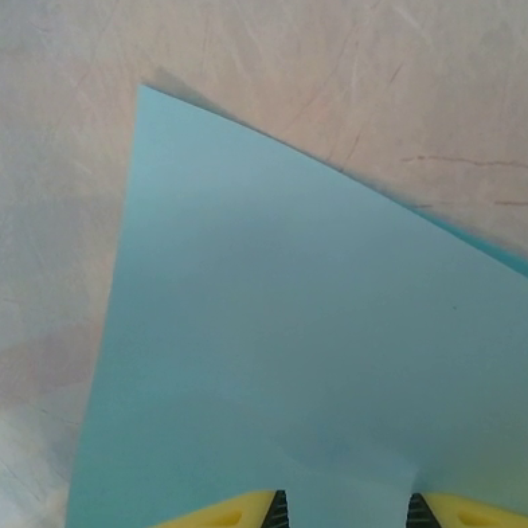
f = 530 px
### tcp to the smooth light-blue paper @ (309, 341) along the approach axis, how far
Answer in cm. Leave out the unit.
1.4

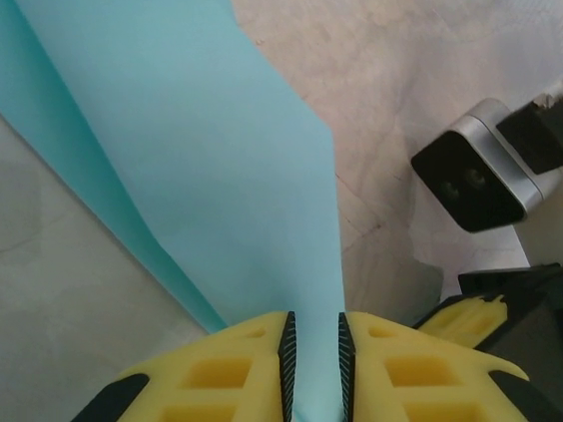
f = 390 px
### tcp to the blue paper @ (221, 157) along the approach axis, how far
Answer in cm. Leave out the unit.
3.3

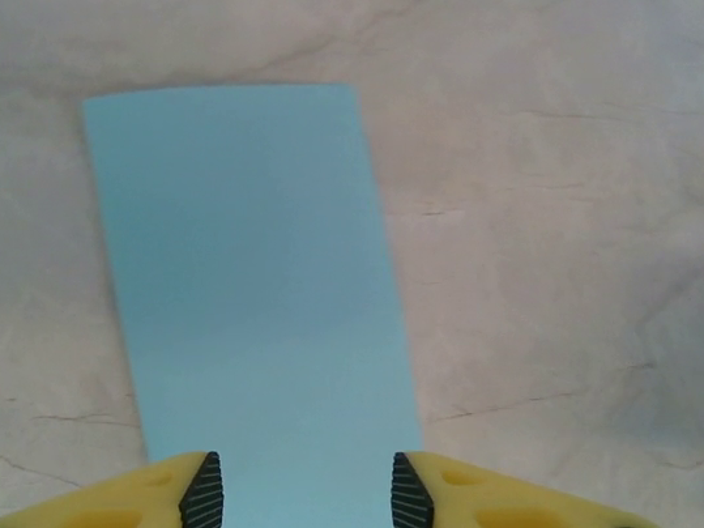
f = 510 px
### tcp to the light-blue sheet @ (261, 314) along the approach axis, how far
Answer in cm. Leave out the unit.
9.1

